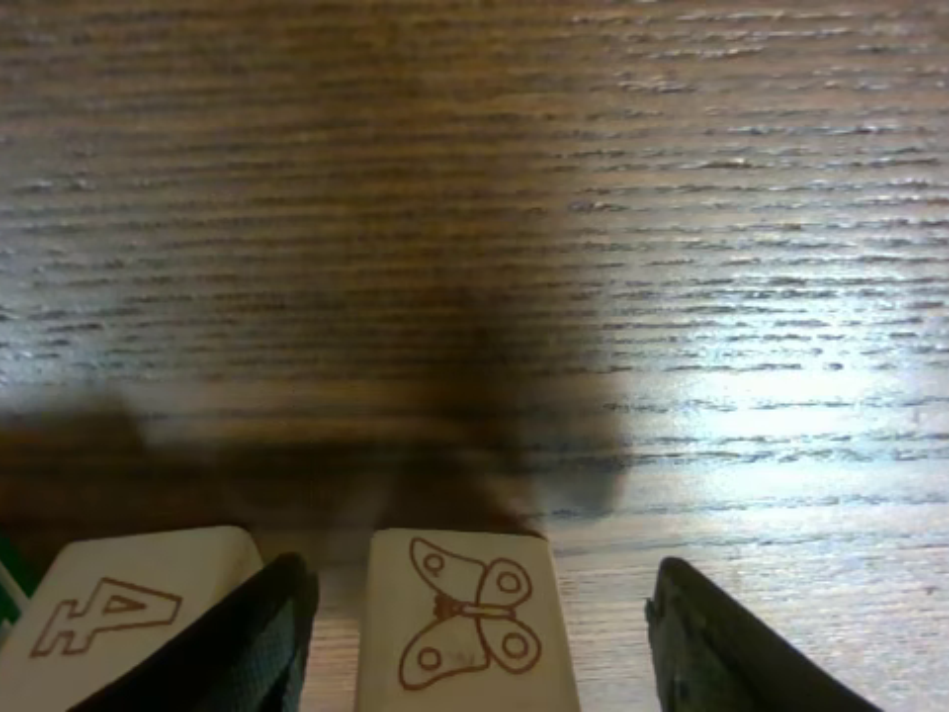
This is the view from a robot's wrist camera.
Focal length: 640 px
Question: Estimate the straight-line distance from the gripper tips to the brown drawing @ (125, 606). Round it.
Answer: about 5 cm

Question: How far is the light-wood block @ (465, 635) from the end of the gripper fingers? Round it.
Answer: about 1 cm

